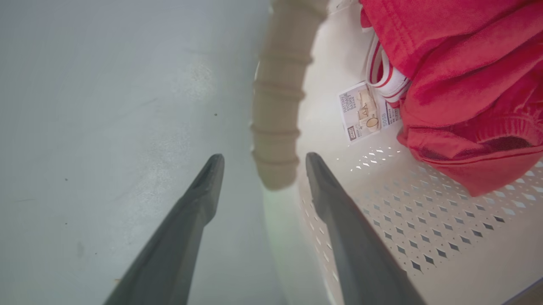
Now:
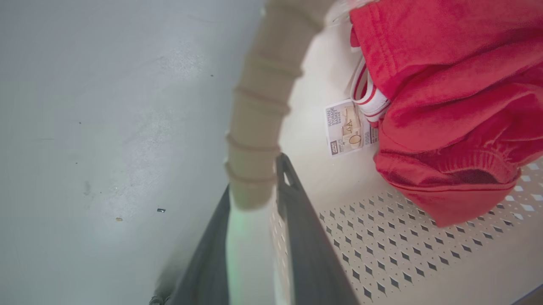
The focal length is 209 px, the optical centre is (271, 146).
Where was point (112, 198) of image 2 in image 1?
[109, 258]
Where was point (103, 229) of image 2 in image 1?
[102, 291]
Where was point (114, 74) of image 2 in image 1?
[102, 120]
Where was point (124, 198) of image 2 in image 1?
[121, 258]
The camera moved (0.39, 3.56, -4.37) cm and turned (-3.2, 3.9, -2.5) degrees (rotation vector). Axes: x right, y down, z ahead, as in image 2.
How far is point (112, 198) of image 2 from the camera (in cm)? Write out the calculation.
In image 1: (109, 258)
Lens distortion: too large to triangulate
Depth by eye ~ 24.9 cm
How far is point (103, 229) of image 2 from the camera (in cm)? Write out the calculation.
In image 1: (102, 291)
Lens distortion: too large to triangulate
Depth by eye ~ 26.1 cm
